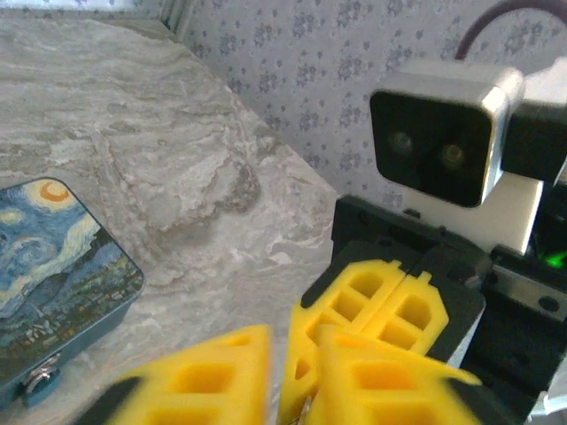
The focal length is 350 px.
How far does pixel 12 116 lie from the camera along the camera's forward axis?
1.282 ft

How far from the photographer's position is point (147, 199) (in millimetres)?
422

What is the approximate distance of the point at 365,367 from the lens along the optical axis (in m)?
0.07

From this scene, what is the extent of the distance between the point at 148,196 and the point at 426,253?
37.4 centimetres

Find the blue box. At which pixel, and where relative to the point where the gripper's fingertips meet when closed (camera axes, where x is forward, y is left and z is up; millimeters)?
(53,257), offset (163, 176, 2)

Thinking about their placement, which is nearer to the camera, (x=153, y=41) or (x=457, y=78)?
(x=457, y=78)

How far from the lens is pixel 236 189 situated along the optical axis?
52.0 cm

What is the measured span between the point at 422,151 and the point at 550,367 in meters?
0.09

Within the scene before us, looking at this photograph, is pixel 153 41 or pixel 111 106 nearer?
pixel 111 106

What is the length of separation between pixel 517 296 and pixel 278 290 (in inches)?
13.62

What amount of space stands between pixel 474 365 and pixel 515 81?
0.353ft

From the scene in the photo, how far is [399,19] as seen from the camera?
552mm

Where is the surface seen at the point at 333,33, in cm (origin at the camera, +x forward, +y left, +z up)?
(60.9, -8.1, 31.7)

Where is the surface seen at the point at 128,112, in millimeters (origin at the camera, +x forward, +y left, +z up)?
(491, 227, 143)

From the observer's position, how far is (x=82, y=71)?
0.49 m

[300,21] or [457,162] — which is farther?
[300,21]

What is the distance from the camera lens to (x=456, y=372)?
6.4 centimetres

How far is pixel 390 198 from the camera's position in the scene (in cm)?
68.9
